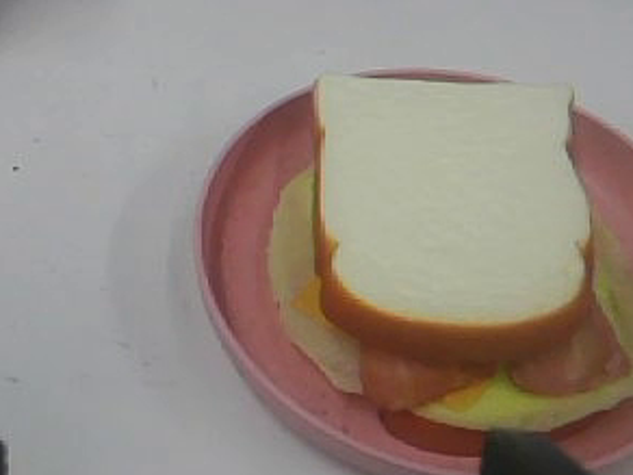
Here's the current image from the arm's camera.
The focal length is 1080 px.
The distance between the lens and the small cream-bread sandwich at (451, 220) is 408 millimetres.
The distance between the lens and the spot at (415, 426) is 397 millimetres.
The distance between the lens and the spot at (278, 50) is 553 millimetres.
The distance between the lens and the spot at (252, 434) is 406 millimetres.
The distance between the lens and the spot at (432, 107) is 445 millimetres.
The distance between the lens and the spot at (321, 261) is 401 millimetres.
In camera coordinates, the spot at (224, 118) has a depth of 516 millimetres.
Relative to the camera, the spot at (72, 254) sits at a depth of 453 millimetres.
